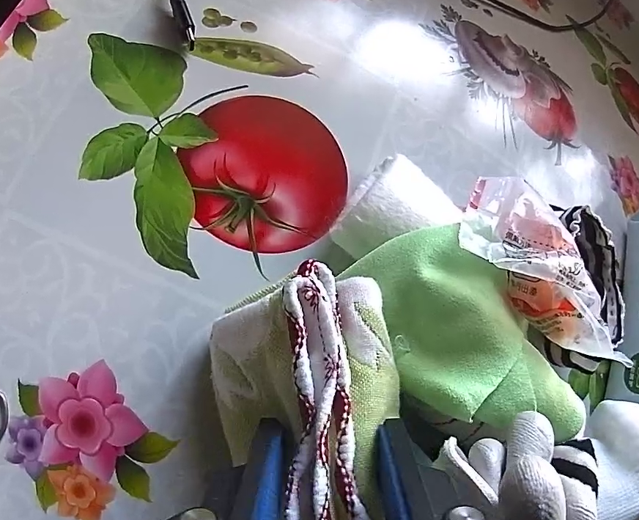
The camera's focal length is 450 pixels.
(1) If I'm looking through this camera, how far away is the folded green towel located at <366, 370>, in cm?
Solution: 10.5cm
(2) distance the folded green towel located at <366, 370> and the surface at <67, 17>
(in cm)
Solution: 18.4cm
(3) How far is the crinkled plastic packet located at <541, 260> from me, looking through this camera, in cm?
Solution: 12.9cm
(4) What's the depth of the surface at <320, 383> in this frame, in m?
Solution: 0.100m
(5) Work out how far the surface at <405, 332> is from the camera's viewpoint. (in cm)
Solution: 13.4cm
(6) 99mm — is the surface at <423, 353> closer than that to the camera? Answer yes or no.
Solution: No
